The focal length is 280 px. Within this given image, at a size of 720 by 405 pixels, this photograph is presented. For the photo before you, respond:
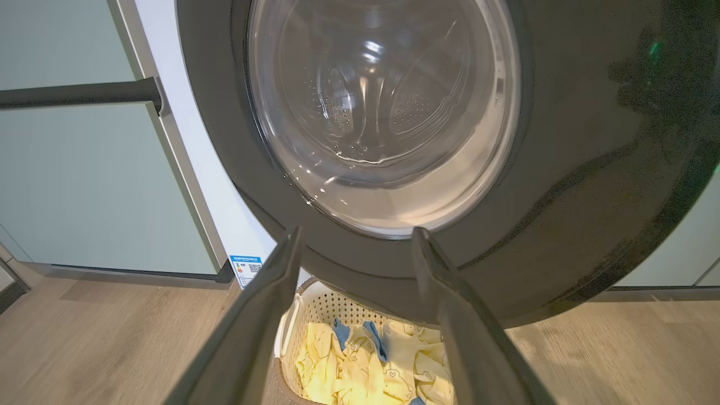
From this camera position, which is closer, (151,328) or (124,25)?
(124,25)

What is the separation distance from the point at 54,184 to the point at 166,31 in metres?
0.419

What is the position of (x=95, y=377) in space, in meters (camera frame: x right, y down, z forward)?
(-0.542, 0.369, 0.526)

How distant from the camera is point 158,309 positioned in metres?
0.662

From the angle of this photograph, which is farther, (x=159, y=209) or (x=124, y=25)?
(x=159, y=209)

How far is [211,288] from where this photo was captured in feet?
2.324

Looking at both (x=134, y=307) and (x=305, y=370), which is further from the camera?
(x=134, y=307)

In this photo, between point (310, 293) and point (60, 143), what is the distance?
50.8 centimetres

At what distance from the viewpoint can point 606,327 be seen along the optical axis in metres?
0.592

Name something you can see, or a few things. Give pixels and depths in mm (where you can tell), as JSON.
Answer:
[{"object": "clothes", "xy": [360, 366], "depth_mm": 476}, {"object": "door", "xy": [563, 168]}, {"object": "dark bar handle", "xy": [79, 92], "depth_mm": 397}]

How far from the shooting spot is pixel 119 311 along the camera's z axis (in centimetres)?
65.6

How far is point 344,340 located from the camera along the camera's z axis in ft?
1.680

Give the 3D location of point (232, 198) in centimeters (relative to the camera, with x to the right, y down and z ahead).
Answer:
(-22.6, 0.4, 48.9)

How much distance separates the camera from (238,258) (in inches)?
22.99

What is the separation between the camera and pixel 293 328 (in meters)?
0.464

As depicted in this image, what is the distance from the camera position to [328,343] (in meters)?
0.494

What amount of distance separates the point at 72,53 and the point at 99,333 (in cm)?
60.7

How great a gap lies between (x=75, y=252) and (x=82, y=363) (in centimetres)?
24.5
